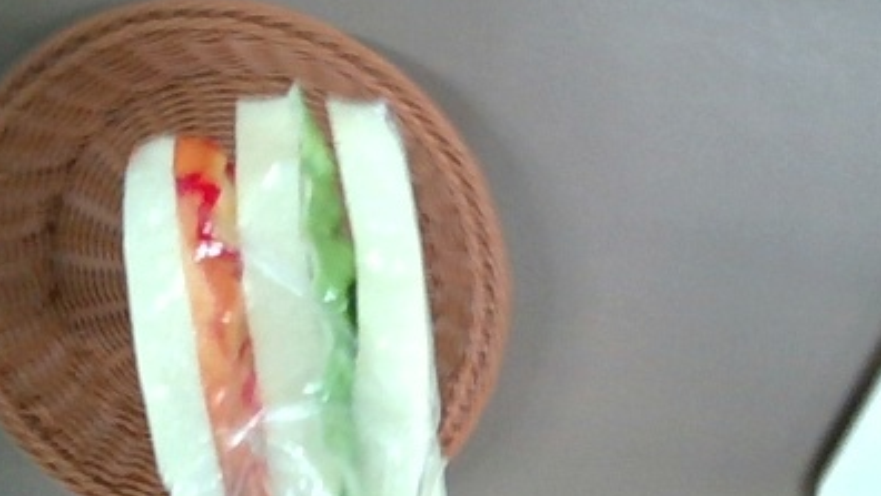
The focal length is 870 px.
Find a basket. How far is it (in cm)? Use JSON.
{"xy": [27, 248], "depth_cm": 47.1}
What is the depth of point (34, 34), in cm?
46.2
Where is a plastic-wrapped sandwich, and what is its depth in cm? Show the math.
Position in the image: (281, 319)
Opposite edges: (157, 451), (437, 416)
Apparent span = sqrt((437 - 157)^2 + (451 - 416)^2) = 282 px
Actual span ≈ 4.5 cm
Depth = focal length * actual span / apparent span = 870 * 4.5 / 282 = 13.9 cm
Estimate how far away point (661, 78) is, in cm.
45.1
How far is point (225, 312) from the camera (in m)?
0.143
